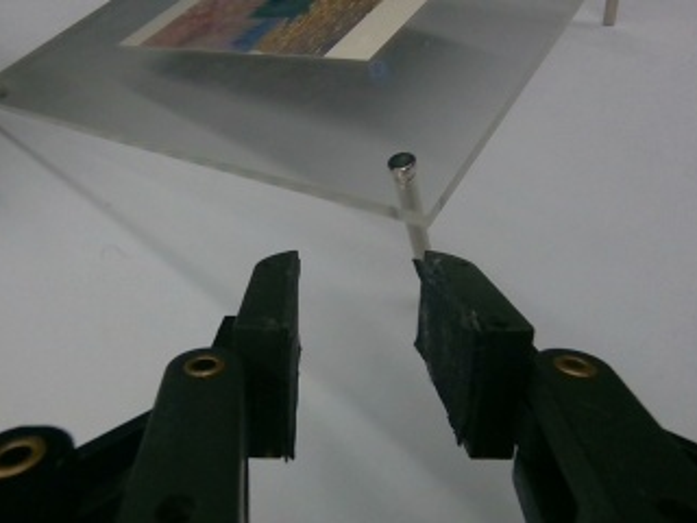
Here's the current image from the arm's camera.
Locate a metal pin and estimate the distance from the camera (metres). -> [408, 201], 0.214m
Looking at this photo, what's the depth of point [177, 391] (metres)? Tell me briefly. -> Looks like 0.063m.
Is point [14, 192] further away from the camera than point [410, 388]? -> Yep.
